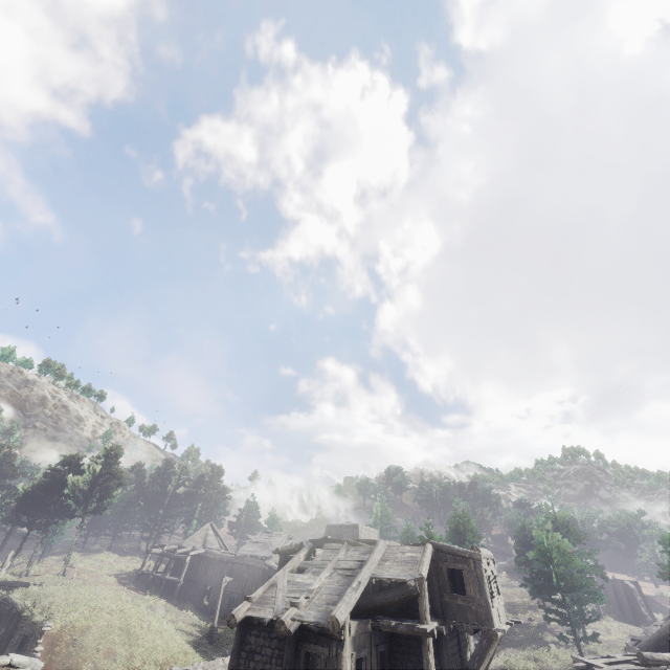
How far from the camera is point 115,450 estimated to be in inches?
1705

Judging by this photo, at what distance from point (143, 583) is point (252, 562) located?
14.4 m

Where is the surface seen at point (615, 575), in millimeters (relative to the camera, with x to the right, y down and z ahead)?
(62330, 53475, 74562)

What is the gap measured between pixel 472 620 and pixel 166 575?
39151mm

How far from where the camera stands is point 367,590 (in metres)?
19.2

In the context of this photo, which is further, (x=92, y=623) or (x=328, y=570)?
(x=92, y=623)

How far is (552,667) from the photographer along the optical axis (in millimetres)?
25516

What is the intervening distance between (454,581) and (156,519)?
59629mm

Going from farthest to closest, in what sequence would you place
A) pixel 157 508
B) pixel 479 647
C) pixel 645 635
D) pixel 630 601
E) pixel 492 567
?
pixel 157 508 → pixel 630 601 → pixel 645 635 → pixel 492 567 → pixel 479 647

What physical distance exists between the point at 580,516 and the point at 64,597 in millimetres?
88063

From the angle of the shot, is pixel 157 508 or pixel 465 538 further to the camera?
pixel 157 508

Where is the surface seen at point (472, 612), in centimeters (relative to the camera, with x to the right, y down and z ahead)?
(612, 1235, 1489)

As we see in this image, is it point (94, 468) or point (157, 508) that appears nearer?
point (94, 468)

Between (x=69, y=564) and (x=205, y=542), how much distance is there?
15698mm

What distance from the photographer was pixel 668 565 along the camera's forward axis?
101ft

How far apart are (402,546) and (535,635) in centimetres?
2889

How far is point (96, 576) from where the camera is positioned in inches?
1537

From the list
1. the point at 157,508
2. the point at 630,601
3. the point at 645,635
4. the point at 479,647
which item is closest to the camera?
the point at 479,647

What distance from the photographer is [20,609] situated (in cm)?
2139

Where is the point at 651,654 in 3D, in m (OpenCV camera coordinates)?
(13.83, 13.97, 14.63)

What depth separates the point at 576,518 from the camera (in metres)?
71.4

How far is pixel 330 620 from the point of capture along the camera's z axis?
12500mm

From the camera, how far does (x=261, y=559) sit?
1603 inches
